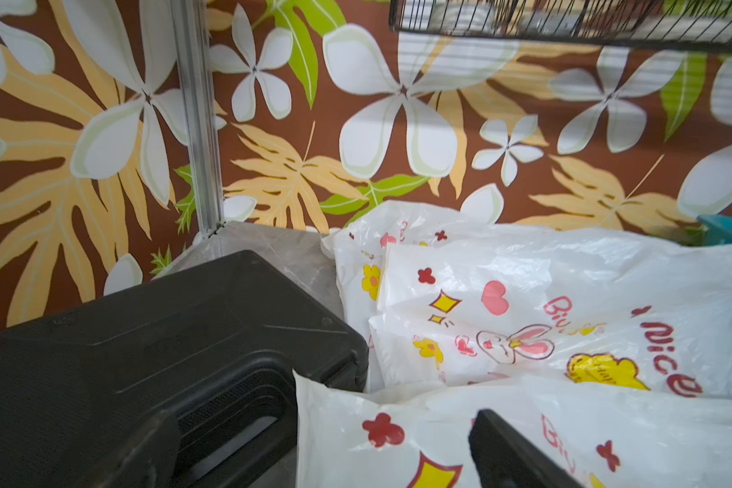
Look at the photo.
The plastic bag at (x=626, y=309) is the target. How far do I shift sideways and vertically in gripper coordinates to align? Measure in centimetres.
right 28.1 cm; down 7.7 cm

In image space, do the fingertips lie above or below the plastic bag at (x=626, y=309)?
below

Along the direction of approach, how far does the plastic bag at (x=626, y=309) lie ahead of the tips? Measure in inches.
6.6 in

